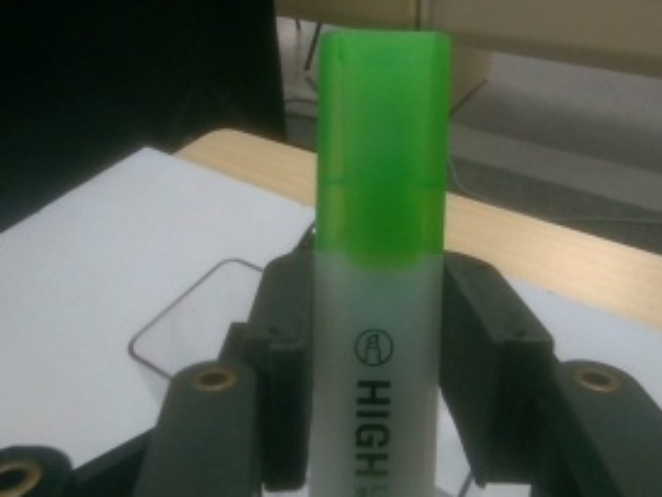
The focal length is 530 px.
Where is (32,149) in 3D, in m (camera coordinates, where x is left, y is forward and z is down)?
(0.471, 0.830, -0.157)

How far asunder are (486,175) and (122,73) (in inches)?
44.03

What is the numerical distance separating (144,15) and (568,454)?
1131mm

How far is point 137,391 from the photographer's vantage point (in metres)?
0.304

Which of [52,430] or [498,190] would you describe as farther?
[498,190]

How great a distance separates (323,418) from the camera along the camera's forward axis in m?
0.090

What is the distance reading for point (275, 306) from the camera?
7.8 cm

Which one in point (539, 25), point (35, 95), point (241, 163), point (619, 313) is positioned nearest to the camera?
point (619, 313)

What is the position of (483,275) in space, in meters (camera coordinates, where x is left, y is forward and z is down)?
(-0.026, 0.089, 0.005)

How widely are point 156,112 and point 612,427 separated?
1.141 m

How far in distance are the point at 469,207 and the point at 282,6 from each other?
164.8 cm

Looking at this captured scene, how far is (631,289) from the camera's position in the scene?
36.5cm

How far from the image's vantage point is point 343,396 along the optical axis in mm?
89

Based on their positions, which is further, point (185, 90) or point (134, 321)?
point (185, 90)

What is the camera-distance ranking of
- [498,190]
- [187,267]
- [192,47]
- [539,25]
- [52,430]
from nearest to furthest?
[52,430], [187,267], [192,47], [539,25], [498,190]

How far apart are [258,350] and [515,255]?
362 millimetres

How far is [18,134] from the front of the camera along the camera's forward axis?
80.3 centimetres

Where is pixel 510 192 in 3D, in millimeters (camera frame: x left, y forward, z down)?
(-539, 1588, -167)

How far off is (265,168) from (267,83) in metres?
1.004

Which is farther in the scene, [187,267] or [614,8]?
[614,8]

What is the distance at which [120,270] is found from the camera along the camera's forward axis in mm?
388

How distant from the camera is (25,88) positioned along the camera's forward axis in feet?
2.638

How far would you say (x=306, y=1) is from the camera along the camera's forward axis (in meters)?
1.784
